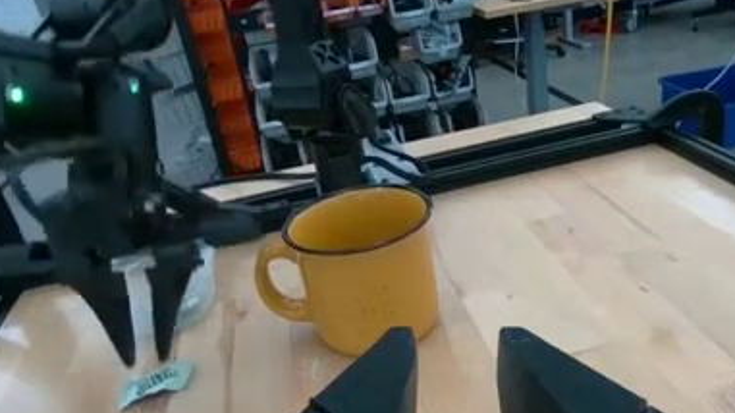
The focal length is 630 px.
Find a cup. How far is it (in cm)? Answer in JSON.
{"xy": [357, 265], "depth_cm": 41.5}
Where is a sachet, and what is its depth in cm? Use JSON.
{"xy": [159, 385], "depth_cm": 46.8}
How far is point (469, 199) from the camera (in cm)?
67.1
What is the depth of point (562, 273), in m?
0.517
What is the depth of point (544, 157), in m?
0.707
